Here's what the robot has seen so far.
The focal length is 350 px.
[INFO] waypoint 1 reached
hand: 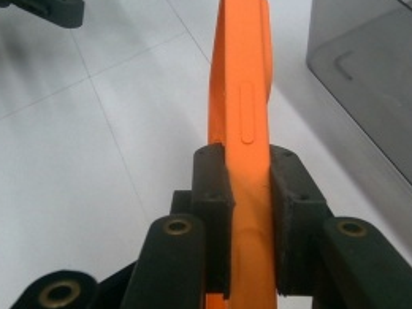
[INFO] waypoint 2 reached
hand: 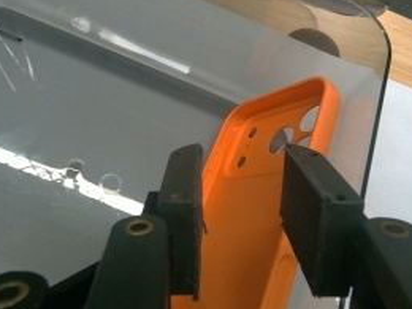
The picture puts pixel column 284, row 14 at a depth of 266 mm.
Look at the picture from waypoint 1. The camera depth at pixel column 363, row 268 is 56 mm.
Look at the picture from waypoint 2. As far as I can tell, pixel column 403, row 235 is 68 mm from the camera.
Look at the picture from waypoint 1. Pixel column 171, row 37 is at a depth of 297 mm.
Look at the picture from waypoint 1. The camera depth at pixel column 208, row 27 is 295 mm.
